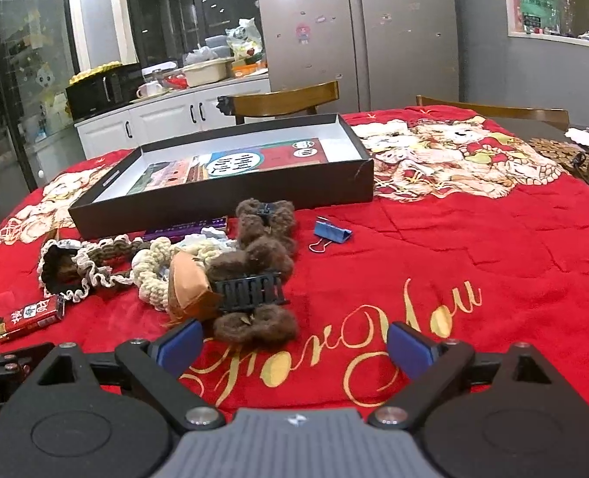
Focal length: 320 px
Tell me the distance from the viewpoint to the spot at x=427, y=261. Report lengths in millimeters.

About 209 mm

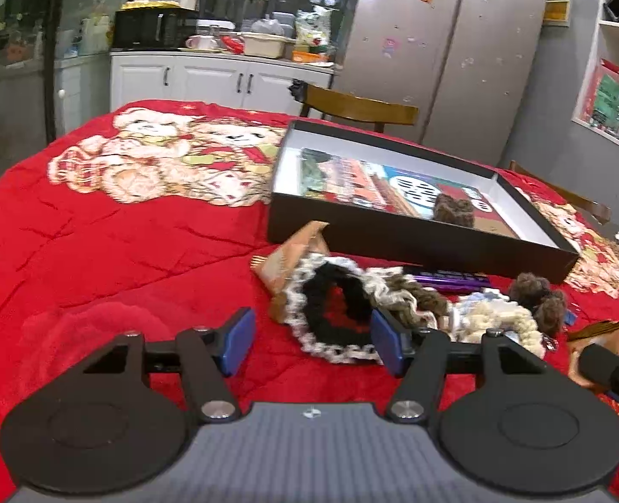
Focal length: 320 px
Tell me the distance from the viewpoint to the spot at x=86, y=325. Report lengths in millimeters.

About 142 mm

